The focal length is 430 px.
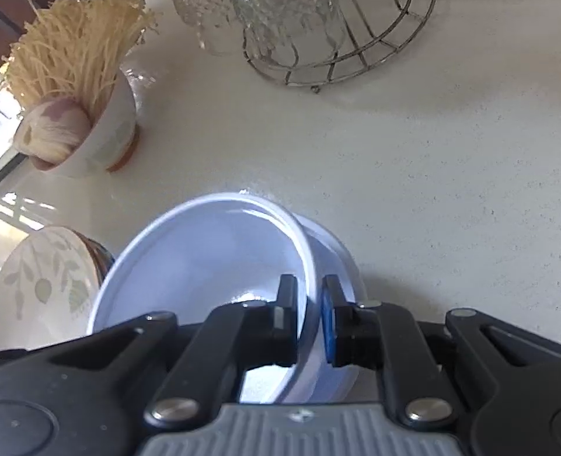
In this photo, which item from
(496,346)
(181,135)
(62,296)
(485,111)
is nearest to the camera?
(496,346)

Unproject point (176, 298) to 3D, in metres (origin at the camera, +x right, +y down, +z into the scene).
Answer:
(-0.045, 0.031, 0.182)

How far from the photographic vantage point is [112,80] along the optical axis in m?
0.308

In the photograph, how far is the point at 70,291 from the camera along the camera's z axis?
0.308 m

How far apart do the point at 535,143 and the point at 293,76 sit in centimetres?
18.0

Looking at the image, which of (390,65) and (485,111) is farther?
(390,65)

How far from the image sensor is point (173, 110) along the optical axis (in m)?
0.364

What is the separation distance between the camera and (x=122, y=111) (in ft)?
1.055

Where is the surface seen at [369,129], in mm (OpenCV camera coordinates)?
(56, -61, 262)

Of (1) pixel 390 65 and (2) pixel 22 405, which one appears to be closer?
(2) pixel 22 405

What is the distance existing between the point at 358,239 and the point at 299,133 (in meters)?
0.090

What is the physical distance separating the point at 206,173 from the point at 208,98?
0.243ft

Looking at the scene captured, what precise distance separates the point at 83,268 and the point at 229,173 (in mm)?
131

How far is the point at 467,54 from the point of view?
0.246m

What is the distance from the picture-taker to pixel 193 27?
28.6cm

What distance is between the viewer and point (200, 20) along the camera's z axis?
0.275m

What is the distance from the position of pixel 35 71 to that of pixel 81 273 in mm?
187

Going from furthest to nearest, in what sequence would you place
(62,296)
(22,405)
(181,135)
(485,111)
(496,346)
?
(181,135) → (62,296) → (485,111) → (496,346) → (22,405)

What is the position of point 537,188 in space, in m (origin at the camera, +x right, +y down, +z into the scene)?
(0.136, -0.018, 0.200)

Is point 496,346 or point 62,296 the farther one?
point 62,296

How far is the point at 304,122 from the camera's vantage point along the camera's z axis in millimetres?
289

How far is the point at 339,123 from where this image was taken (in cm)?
27.5

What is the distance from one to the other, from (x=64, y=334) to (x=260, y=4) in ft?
0.904
